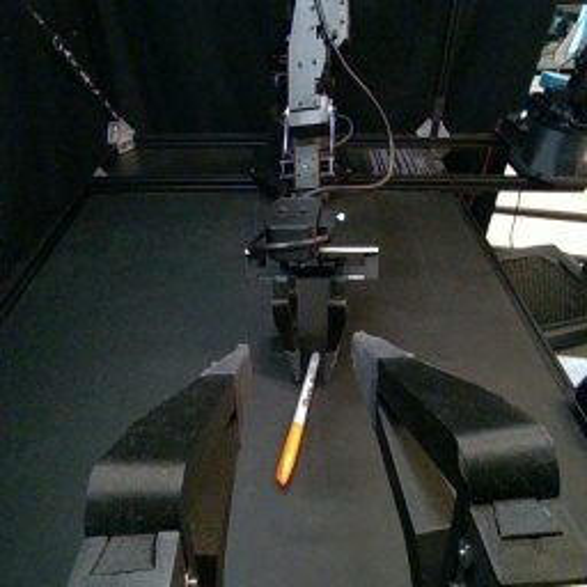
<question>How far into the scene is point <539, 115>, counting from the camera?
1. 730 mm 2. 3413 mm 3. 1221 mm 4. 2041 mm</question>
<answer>1</answer>
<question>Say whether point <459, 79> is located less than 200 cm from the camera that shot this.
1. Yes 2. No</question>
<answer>1</answer>
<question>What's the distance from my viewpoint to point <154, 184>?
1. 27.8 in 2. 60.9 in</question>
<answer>1</answer>
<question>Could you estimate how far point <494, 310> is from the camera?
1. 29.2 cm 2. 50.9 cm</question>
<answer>2</answer>
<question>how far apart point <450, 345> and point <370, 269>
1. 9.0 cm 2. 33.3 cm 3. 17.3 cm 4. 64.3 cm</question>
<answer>3</answer>
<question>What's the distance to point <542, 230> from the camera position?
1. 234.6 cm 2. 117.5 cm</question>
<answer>2</answer>
